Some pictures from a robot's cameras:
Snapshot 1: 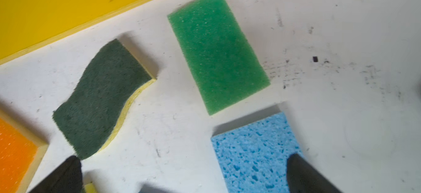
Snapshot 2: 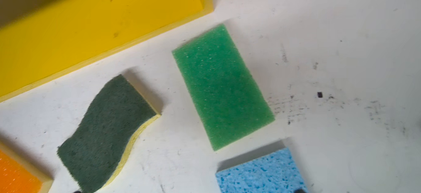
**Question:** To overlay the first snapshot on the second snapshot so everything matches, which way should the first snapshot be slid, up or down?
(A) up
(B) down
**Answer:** B

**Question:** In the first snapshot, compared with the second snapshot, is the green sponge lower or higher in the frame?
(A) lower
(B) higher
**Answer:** B

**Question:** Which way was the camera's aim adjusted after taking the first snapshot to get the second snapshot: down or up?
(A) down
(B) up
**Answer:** B

